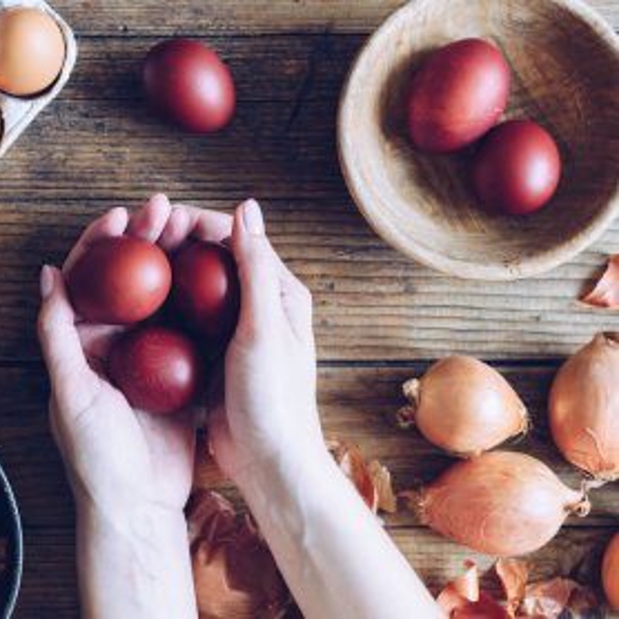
Let's figure out how wide the onion in shell pile @ [464, 406] is.
[A] 0.20 m
[B] 0.40 m
[C] 0.05 m
[D] 0.10 m
[C] 0.05 m
open gripper how much for the yellow onion @ [499, 504]?
[A] 0.17 m
[B] 0.06 m
[C] 0.10 m
[B] 0.06 m
How long would the yellow onion @ [499, 504] be if I held it up to a ruler?
[A] 0.05 m
[B] 0.03 m
[C] 0.07 m
[D] 0.09 m
[D] 0.09 m
Tell me how far it is between the brown egg @ [23, 52] and the yellow onion @ [499, 504].
[A] 0.75 m
[B] 0.51 m
[C] 0.24 m
[D] 0.35 m
[D] 0.35 m
Tell me how far into the scene the brown egg @ [23, 52] sits, measured from the camera.
[A] 0.94 m
[B] 1.84 m
[A] 0.94 m
